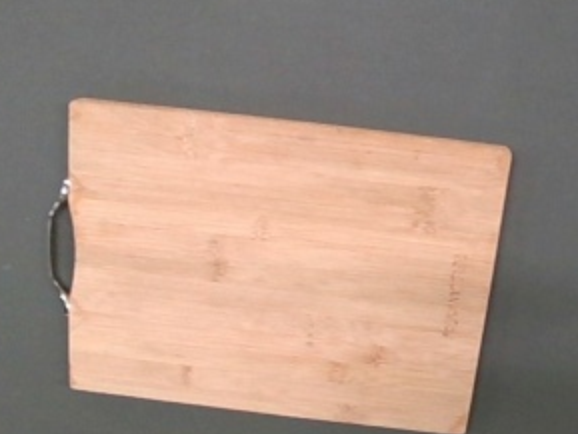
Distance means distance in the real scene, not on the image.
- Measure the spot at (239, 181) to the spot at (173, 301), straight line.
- 11.2 centimeters
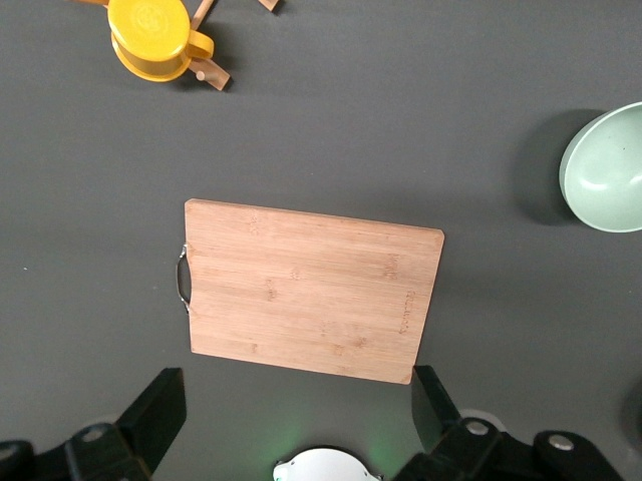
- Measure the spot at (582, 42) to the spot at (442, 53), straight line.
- 14.1 centimeters
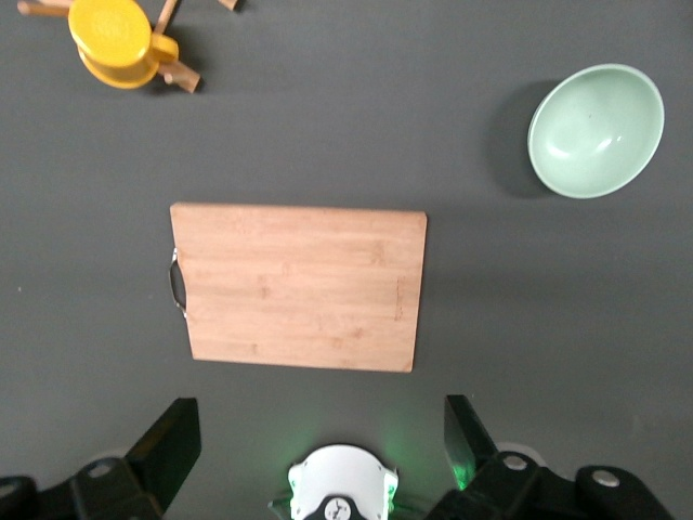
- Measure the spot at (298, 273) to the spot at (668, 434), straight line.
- 61.5 centimeters
